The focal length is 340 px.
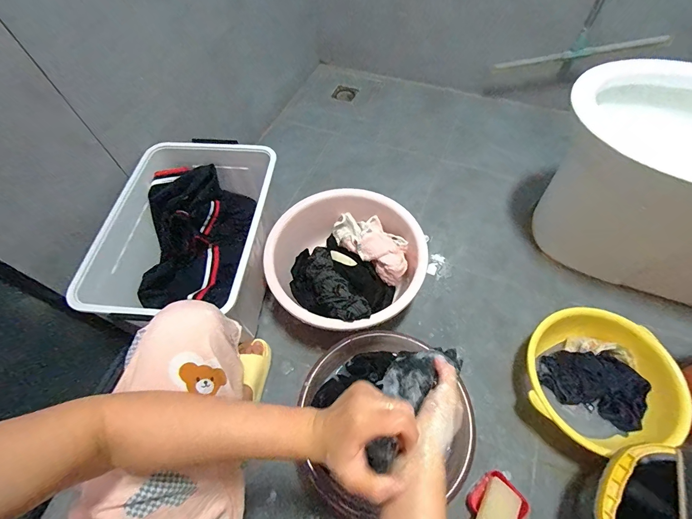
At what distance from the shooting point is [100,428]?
315 millimetres

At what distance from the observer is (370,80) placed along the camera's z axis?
56.75 inches

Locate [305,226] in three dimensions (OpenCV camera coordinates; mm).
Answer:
(-108, -89, 911)

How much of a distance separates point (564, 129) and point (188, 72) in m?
1.180

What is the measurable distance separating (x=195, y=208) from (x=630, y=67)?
1035mm

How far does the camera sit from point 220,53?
3.363 feet

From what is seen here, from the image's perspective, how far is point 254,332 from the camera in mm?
850

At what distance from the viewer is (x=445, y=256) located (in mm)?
982

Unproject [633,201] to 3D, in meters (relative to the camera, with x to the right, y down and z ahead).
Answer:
(0.602, -0.121, 0.718)

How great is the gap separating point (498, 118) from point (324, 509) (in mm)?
1430

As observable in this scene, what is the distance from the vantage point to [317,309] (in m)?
0.780

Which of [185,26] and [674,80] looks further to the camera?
[185,26]

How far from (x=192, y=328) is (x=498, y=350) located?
71.7 centimetres

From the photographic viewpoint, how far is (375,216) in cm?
93.8

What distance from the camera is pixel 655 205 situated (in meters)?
0.681

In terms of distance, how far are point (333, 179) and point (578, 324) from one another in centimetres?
80.1

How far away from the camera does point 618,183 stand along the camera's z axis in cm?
73.4

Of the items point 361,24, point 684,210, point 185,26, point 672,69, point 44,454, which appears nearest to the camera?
point 44,454

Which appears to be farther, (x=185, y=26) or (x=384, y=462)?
(x=185, y=26)

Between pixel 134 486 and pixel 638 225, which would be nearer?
pixel 134 486

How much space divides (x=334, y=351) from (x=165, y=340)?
1.295 ft

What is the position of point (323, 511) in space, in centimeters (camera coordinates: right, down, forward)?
(-4.6, 50.1, 68.0)

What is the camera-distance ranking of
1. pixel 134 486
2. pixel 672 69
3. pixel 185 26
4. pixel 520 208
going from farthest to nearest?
pixel 520 208, pixel 185 26, pixel 672 69, pixel 134 486
